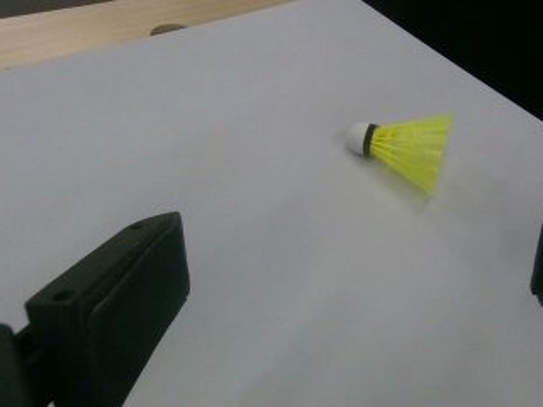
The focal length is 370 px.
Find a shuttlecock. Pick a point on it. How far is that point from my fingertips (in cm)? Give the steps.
Where the fingertips would meet: pixel (354, 227), depth ≈ 11.4 cm
Shuttlecock: pixel (404, 144), depth ≈ 28.5 cm
Forward = object depth − fingertip depth = 28.5 − 11.4 = 17.1 cm
Right of the fingertips ≈ 5.4 cm
Down from the fingertips ≈ -5.3 cm
Straight-line distance = √(forward² + right² + down²) = √(17.1² + 5.4² + (-5.3)²) = 18.7 cm
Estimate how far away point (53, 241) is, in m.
0.212
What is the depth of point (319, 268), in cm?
24.4
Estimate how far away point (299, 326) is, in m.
0.218
